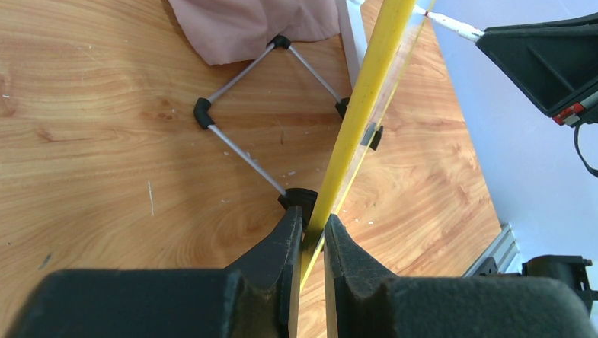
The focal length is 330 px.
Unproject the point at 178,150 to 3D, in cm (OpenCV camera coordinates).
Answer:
(-8.8, -1.4, 24.5)

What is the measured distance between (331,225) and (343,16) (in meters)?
0.398

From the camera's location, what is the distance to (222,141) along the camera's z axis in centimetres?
27.3

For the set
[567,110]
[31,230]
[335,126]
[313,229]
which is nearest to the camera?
[313,229]

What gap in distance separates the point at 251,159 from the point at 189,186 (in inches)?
2.47

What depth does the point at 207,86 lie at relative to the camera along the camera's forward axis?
279 millimetres

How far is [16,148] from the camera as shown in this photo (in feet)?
0.598

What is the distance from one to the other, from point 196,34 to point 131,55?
0.175 ft

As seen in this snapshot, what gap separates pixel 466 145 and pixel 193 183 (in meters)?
0.634

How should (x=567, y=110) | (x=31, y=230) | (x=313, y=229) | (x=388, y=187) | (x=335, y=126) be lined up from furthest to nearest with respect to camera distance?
(x=388, y=187), (x=335, y=126), (x=567, y=110), (x=31, y=230), (x=313, y=229)

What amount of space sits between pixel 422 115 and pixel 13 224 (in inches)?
21.94

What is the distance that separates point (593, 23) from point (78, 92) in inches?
14.31

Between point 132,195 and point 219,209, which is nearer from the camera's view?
point 132,195

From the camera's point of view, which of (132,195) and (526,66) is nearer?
(132,195)

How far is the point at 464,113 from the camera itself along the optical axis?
792mm

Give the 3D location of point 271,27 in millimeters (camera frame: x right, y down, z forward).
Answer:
(-26, -134, 315)

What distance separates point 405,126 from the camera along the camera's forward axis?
0.512 meters

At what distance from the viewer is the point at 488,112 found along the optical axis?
0.755m

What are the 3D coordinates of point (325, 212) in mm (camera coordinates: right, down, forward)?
(10, 16, 120)

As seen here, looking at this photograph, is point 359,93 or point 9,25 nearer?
point 359,93

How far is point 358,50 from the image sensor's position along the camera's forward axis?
0.434 metres

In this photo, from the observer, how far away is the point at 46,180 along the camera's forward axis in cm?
18.7

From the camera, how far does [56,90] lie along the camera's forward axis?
0.203 meters
